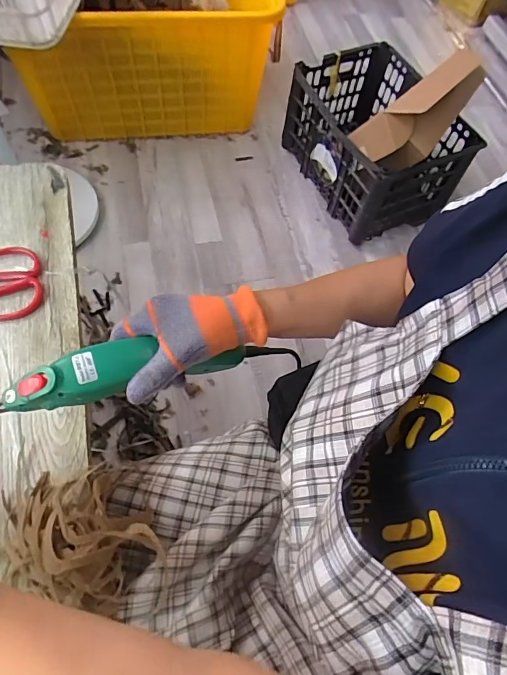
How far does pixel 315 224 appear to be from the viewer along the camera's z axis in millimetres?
1351

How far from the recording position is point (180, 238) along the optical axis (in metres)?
1.279

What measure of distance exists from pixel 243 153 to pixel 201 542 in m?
1.317

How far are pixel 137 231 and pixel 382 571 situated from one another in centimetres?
126.2

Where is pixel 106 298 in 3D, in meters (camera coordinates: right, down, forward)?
(-0.397, -0.106, 1.173)

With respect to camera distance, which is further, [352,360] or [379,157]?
[379,157]

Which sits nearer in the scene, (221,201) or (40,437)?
(40,437)

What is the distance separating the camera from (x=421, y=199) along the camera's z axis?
50.16 inches

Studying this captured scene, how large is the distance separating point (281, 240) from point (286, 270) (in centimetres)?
11.3

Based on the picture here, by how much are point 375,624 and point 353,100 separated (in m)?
1.589

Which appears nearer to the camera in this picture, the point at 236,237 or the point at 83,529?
the point at 83,529

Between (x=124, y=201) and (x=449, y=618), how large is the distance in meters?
1.389

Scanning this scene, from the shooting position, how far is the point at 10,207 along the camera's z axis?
590mm

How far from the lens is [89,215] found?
4.171 feet

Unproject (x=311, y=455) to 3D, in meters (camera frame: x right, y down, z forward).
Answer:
(0.042, 0.086, 0.318)

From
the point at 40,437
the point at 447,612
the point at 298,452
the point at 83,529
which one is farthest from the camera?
the point at 40,437

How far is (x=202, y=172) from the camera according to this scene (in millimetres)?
1395

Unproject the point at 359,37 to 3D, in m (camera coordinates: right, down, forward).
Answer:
(0.532, -1.511, 2.186)

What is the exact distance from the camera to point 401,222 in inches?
52.14

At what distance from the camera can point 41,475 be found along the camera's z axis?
1.419 feet

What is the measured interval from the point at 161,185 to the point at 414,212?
0.801 metres

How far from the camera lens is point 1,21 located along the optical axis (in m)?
0.957

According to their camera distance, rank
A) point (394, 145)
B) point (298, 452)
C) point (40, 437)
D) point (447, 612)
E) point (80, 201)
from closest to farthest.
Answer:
point (447, 612), point (298, 452), point (40, 437), point (394, 145), point (80, 201)
